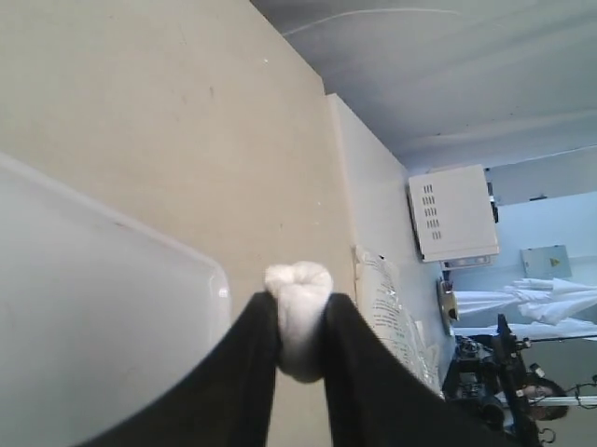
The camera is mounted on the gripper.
- When you look at this photo, can you tell me which of the two, the surface at <26, 136> or the surface at <434, 279>, is positioned farther away from the camera that took it?
= surface at <434, 279>
- When you look at this photo, can you tell me which of the two, the surface at <544, 230> or the surface at <19, 272>, is positioned farther away from the camera that took it?
= surface at <544, 230>
- When you look at this photo, can you tell me which of the two, the surface at <246, 246> or the surface at <443, 413>, is positioned farther away from the camera that took it?
= surface at <246, 246>
- Checking: how far is the surface at <406, 121> from my camera right now in centimeters? No need to be exact. Just the number.
= 140
- How far are the surface at <246, 246> and the surface at <26, 136> from each other in centimeters? No need to be exact. Just the number.
= 25
